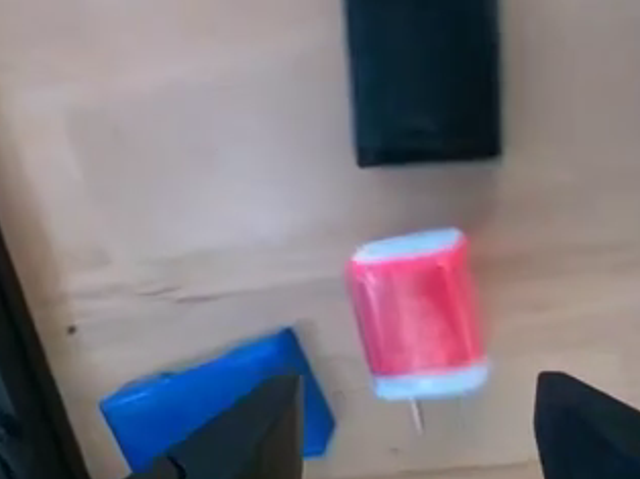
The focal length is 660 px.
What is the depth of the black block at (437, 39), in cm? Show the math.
Physical span ≈ 3.3 cm
Endpoints: (347, 43), (497, 38)
Span in pixels = sqrt((497 - 347)^2 + (43 - 38)^2) = 150 px
Depth = focal length * physical span / span in pixels = 660 * 3.3 / 150 = 14.5 cm
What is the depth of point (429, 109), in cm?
15.0
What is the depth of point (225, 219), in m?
0.183
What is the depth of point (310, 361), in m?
0.191
